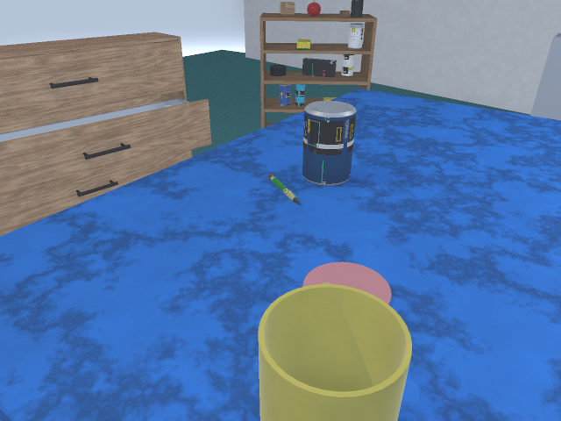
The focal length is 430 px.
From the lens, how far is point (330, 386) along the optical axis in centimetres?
31.3

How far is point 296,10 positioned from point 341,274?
508.0 cm

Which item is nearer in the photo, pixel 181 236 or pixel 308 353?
pixel 308 353

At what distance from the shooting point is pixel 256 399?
321 mm

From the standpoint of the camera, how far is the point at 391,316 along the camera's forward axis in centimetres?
25.1

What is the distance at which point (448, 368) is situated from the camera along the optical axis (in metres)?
0.35

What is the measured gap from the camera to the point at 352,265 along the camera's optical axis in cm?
46.2

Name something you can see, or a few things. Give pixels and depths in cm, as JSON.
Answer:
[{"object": "can", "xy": [328, 142], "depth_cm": 60.6}, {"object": "pen", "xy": [284, 189], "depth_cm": 61.4}]

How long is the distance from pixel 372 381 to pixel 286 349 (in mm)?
61

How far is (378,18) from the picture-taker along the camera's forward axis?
4.25 metres

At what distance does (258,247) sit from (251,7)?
561.0cm

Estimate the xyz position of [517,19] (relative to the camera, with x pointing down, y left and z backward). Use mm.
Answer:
(-1501, -1866, -3397)

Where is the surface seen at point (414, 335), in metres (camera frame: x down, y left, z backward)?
(0.110, -0.117, -0.379)

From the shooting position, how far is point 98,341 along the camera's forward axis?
0.37 metres

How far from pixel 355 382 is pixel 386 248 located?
22.3 centimetres

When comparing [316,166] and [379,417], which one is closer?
[379,417]

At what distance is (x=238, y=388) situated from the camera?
329 millimetres

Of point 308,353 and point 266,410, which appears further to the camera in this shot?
point 308,353
